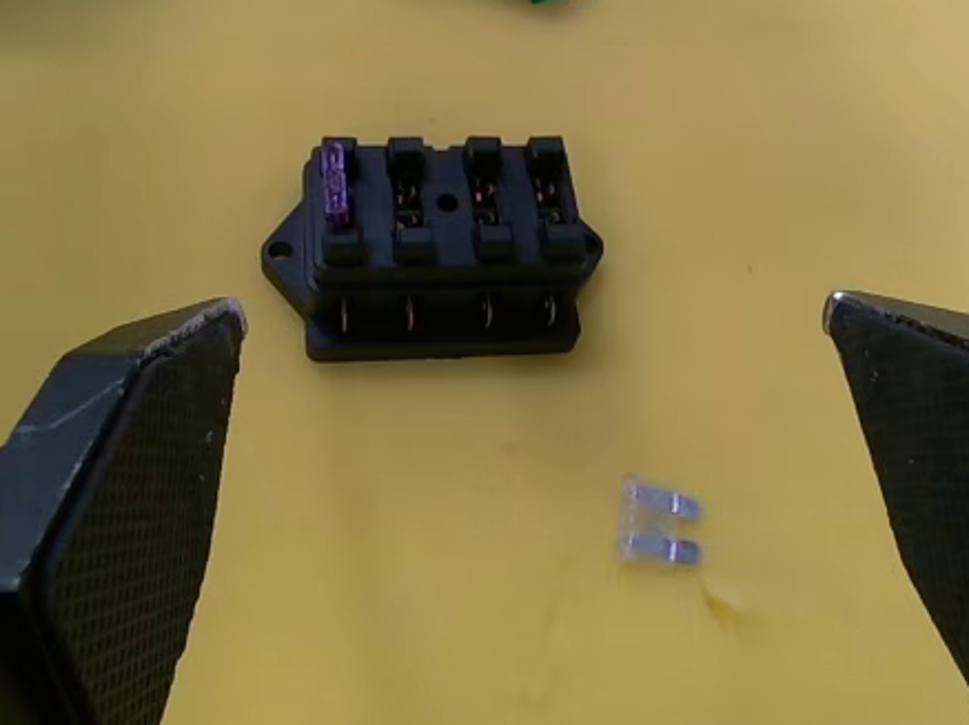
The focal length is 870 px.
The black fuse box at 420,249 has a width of 48 millimeters.
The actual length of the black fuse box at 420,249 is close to 79 millimeters.
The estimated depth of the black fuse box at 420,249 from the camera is 187 millimeters.
